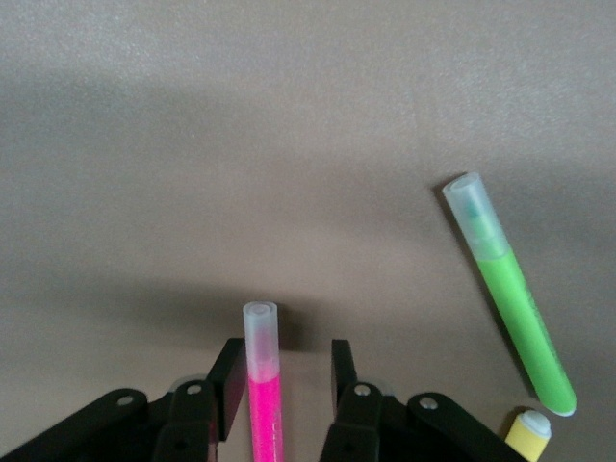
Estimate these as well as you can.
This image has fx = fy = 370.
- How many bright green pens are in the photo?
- Just one
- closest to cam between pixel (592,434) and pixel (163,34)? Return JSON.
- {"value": "pixel (163,34)"}
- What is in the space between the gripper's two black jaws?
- A pink marker with a clear, whitish cap is between the jaws.
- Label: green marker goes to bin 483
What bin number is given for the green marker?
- Bin 483
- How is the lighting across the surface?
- The lighting is dim and uneven, with soft shadows across the grey surface.
